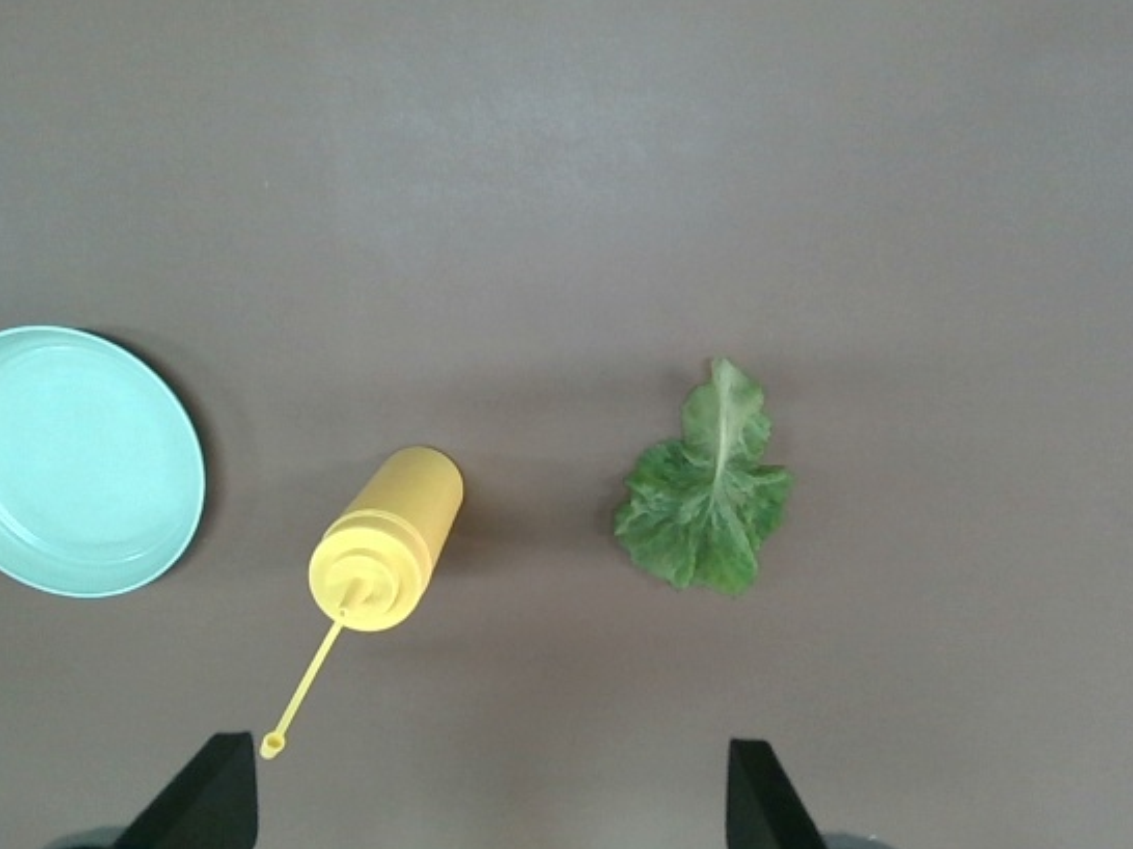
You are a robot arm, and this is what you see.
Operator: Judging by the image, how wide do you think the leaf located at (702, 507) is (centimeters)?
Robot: Roughly 10.7 centimeters
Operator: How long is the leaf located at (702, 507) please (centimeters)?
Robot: Roughly 15.0 centimeters
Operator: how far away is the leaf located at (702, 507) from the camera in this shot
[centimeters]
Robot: Roughly 56.4 centimeters
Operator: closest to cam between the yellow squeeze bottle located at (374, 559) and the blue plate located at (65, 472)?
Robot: The yellow squeeze bottle
